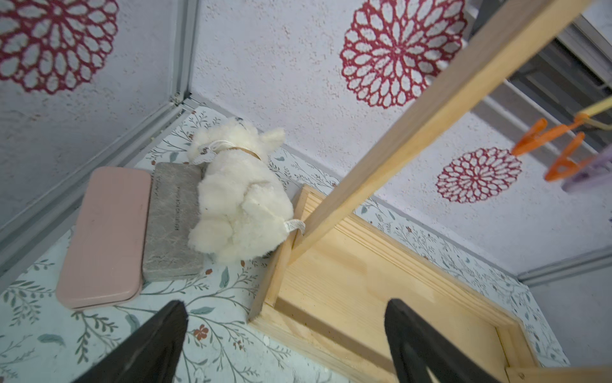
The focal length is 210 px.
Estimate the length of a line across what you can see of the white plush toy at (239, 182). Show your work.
Physical size ≈ 20.8 cm
Edges: (239, 118), (241, 259)
Size in pixels = sqrt((241 - 239)^2 + (259 - 118)^2) = 141 px
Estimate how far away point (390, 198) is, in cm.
63.3
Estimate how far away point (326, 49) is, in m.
0.422
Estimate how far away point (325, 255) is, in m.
0.396
